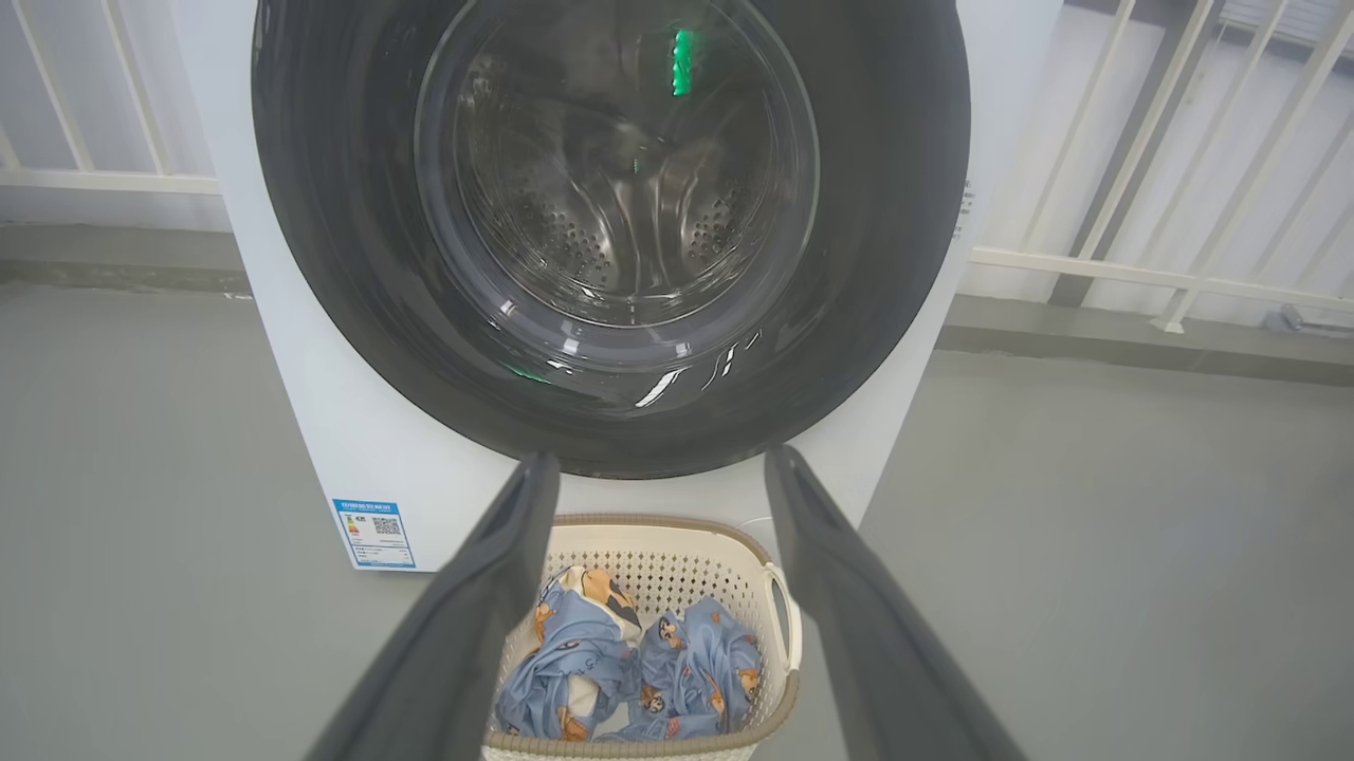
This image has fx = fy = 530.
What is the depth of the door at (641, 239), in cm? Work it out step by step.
Actual size ~ 46.6 cm
Endpoints: (286, 239), (951, 239)
Size in the image = 951 - 286 = 665 px
Distance from the camera = focal length * actual size / size in the image = 530 * 46.6 / 665 = 37.1 cm
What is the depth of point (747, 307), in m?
0.46
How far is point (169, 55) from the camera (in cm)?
95.9
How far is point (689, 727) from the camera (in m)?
0.45
